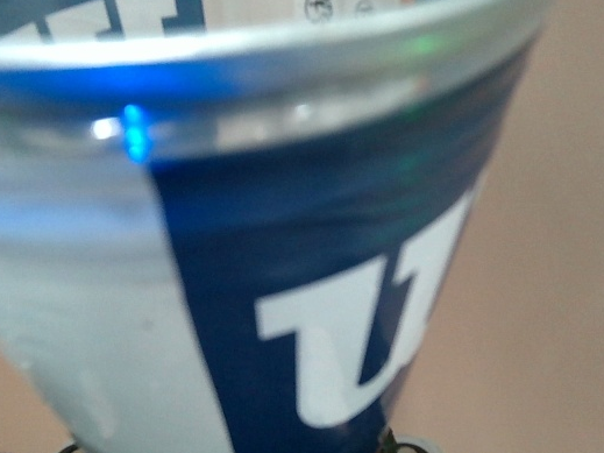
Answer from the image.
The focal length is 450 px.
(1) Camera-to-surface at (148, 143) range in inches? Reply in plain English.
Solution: 3.9 inches from the camera.
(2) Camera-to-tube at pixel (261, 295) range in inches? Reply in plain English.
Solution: 3.6 inches from the camera.
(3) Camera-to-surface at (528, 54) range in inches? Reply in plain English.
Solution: 10.6 inches from the camera.
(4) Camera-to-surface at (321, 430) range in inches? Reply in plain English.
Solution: 3.6 inches from the camera.
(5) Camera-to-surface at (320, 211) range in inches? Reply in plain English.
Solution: 4.6 inches from the camera.
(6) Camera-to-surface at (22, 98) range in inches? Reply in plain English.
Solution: 3.9 inches from the camera.
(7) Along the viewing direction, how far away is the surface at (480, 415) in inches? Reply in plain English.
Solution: It's about 10.5 inches away.
